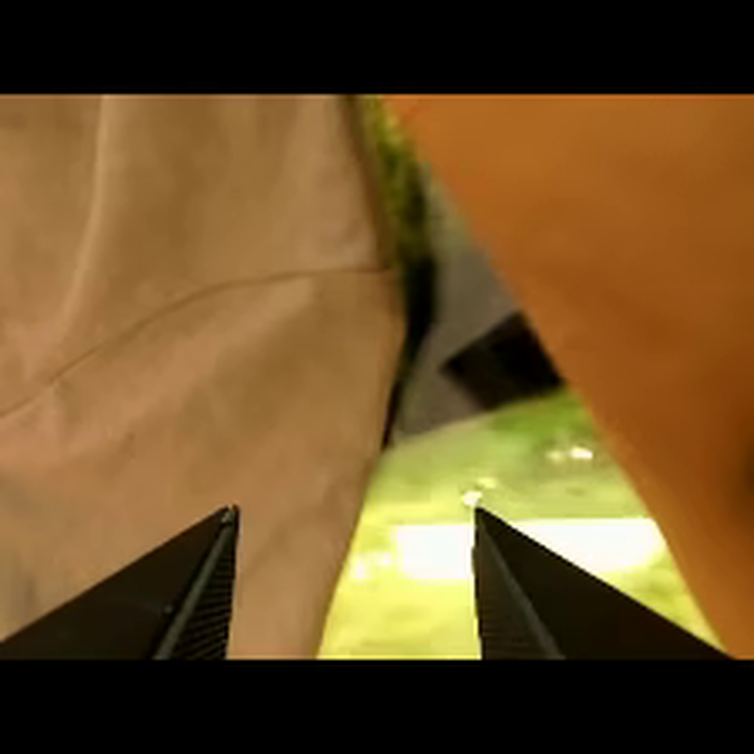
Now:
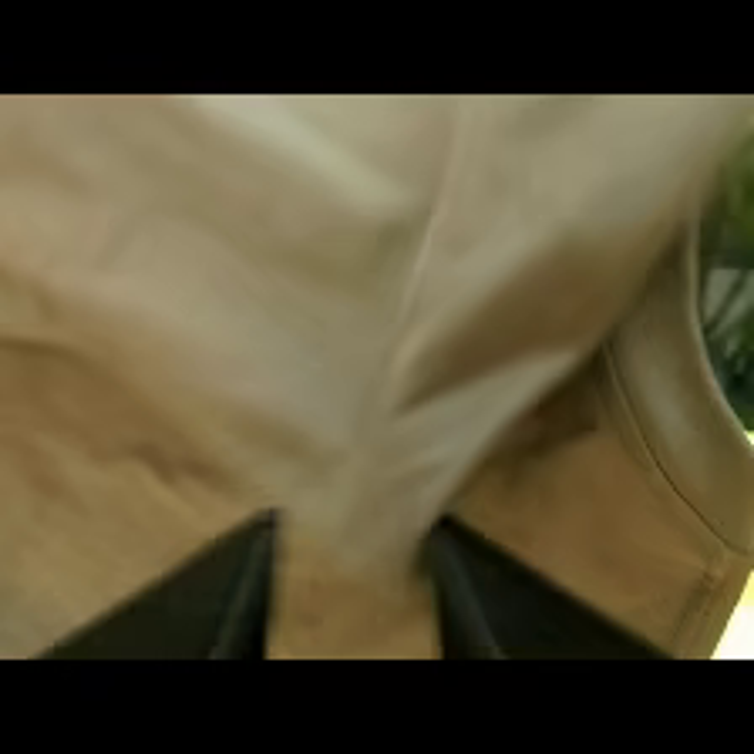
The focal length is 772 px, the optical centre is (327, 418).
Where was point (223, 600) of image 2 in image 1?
on the gripper
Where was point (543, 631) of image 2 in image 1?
on the gripper
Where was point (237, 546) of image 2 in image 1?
on the gripper
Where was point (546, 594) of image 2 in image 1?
on the gripper
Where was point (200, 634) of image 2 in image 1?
on the gripper
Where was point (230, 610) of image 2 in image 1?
on the gripper
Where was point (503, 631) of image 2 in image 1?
on the gripper
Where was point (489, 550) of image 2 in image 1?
on the gripper
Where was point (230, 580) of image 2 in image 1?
on the gripper
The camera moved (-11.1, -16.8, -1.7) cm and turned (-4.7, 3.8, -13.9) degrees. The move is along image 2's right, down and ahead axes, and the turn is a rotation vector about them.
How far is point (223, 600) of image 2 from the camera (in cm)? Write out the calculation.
In image 1: it moves with the camera, so can't triangulate
Estimated depth ≈ 11.6 cm
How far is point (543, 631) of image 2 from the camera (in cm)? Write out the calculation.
In image 1: it moves with the camera, so can't triangulate
Estimated depth ≈ 11.3 cm
